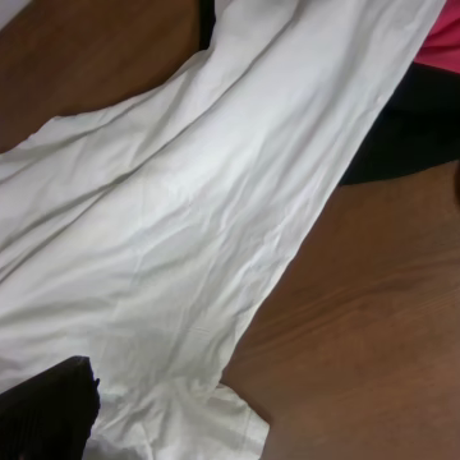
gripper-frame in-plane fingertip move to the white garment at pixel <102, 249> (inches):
left: 7.6, down: 5.0
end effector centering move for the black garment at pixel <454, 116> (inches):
right: 5.0, up: 0.7
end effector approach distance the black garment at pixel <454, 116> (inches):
10.1
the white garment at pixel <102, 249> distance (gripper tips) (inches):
15.1
